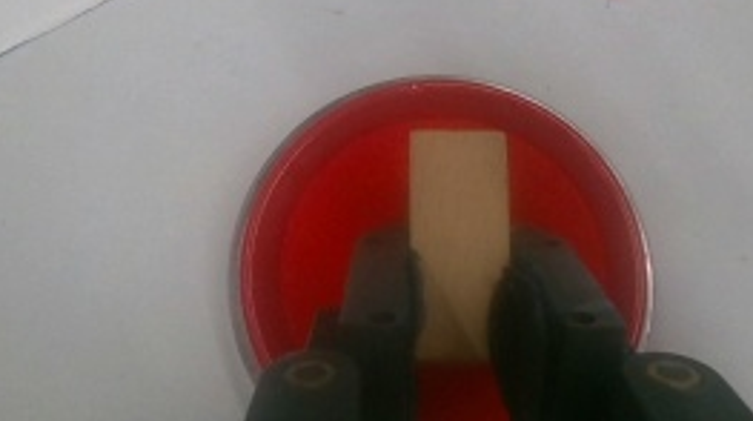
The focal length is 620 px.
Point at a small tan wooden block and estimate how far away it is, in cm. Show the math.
Position in the image: (459, 224)
Edge pixels: (460, 130), (460, 362)
Span in pixels = 362 - 130 = 232 px
Physical span: about 3.5 cm
Distance = focal length * physical span / span in pixels = 620 * 3.5 / 232 = 9.4 cm
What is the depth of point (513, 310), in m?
0.088
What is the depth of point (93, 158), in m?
0.130
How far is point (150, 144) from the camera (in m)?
0.131
